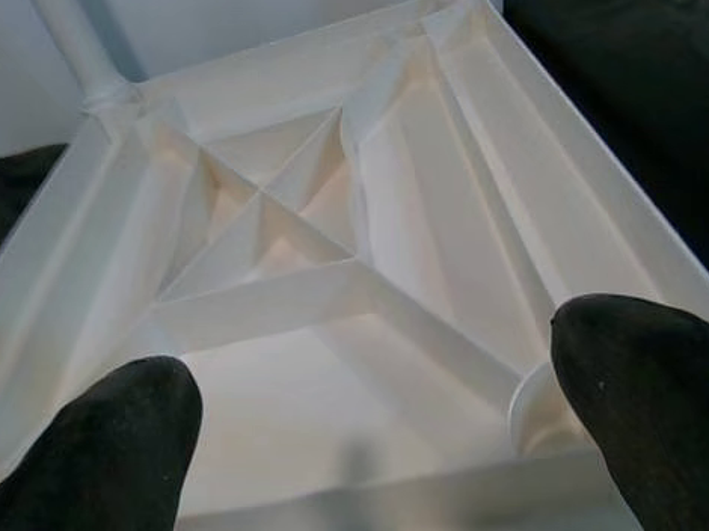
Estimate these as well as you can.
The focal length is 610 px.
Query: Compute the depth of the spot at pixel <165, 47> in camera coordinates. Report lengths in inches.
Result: 21.2 inches.
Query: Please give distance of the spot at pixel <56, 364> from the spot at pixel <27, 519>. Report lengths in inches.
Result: 10.2 inches.
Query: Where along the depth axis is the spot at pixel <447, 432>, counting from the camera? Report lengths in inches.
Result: 9.2 inches.
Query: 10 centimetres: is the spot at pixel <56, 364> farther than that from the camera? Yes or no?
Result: Yes.
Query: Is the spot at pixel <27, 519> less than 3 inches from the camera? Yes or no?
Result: Yes.
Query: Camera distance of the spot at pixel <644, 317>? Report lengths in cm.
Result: 8.8 centimetres.
